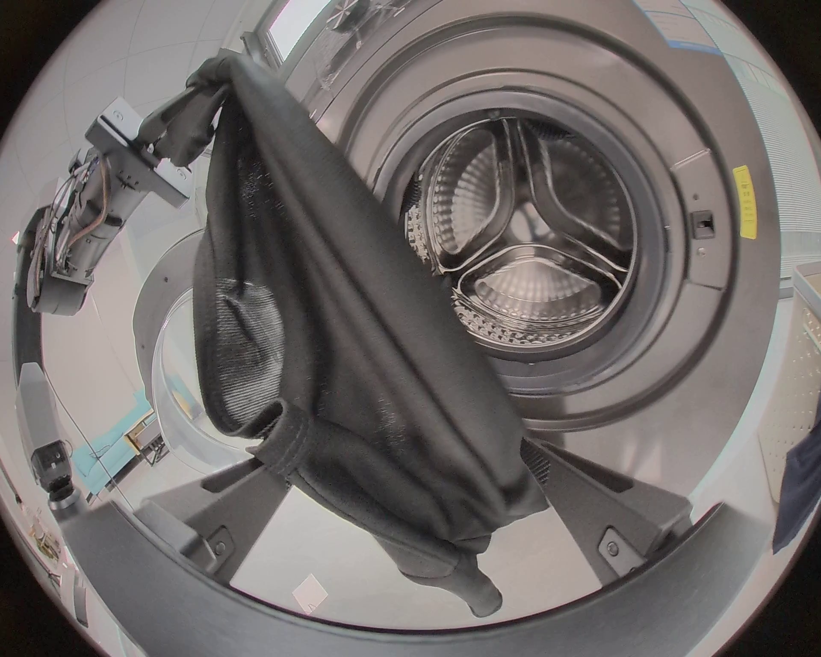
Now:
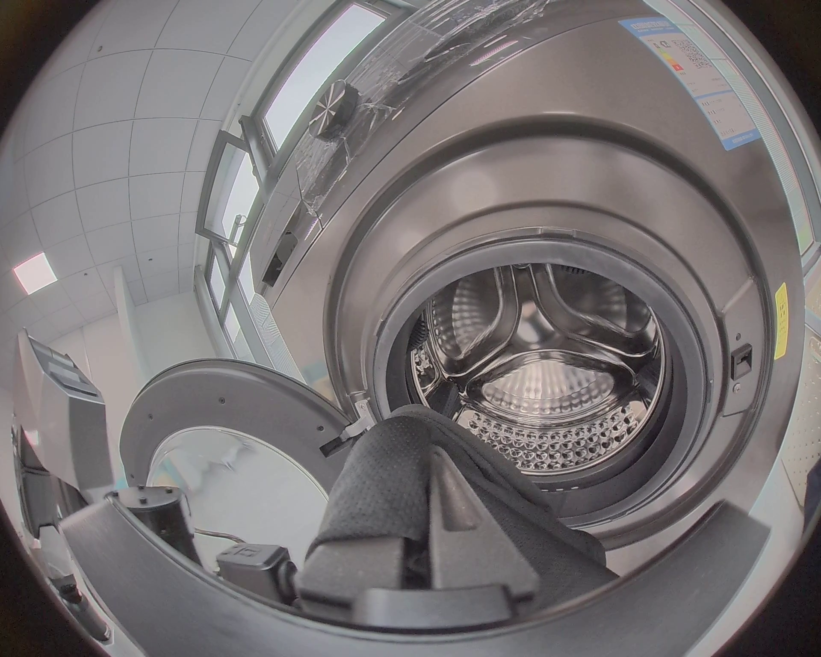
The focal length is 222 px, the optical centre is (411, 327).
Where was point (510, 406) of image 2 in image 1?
[500, 308]
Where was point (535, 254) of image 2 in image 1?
[500, 102]
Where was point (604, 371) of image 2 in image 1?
[592, 279]
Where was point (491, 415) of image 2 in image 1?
[480, 311]
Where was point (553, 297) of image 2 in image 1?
[547, 194]
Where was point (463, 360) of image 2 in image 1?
[459, 255]
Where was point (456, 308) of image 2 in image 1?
[456, 200]
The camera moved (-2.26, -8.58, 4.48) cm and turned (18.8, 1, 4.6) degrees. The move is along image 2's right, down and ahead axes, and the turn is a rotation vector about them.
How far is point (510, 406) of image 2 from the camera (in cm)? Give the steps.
Same point in image 1: (500, 308)
Lens distortion: too large to triangulate
Estimated depth ≈ 47.0 cm
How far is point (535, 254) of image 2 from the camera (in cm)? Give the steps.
Same point in image 1: (500, 102)
Lens distortion: too large to triangulate
Estimated depth ≈ 12.2 cm
